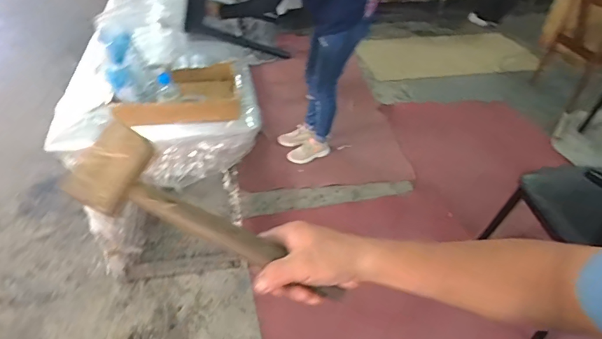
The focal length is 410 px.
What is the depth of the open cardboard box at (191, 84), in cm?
127.2
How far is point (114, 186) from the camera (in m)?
0.41
